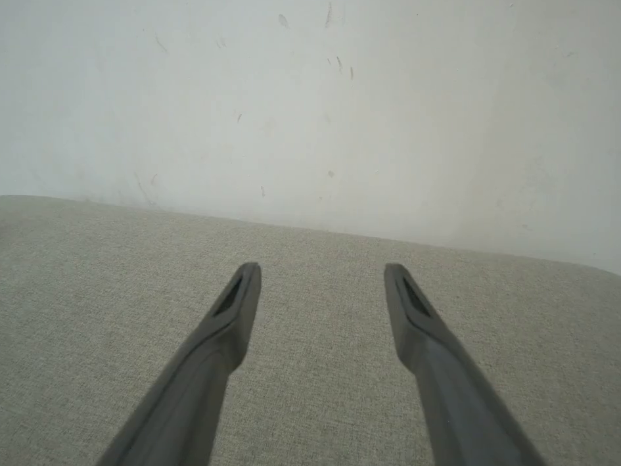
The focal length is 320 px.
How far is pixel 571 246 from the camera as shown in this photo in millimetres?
489

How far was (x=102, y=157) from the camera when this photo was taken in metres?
0.643

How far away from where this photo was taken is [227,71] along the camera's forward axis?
48.9 centimetres

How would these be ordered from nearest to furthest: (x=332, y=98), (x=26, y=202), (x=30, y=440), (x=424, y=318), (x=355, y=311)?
(x=424, y=318) < (x=30, y=440) < (x=355, y=311) < (x=332, y=98) < (x=26, y=202)

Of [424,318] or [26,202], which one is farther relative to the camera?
[26,202]

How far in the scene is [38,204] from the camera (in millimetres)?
532

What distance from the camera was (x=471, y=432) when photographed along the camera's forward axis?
2.22 inches

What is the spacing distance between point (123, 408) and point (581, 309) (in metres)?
0.422

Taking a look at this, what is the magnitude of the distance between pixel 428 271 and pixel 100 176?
0.658 metres

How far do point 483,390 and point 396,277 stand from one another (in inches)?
1.61

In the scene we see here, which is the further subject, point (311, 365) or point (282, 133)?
point (282, 133)

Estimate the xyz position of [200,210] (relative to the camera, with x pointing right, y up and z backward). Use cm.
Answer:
(-21.7, 4.4, -64.7)

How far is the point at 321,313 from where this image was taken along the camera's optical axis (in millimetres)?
299

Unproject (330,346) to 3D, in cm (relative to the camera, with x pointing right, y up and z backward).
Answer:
(1.6, -9.3, -26.8)

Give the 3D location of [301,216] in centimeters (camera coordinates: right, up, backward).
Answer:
(-1.7, 3.0, -59.0)

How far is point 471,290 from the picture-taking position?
0.339m

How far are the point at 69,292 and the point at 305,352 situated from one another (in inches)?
9.51

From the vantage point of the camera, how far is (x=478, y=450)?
0.177 feet

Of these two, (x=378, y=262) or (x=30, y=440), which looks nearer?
(x=30, y=440)

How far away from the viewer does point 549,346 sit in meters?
0.274

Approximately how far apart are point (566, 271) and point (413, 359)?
42.5 cm

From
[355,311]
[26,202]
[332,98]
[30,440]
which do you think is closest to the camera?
[30,440]

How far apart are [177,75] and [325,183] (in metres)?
0.290
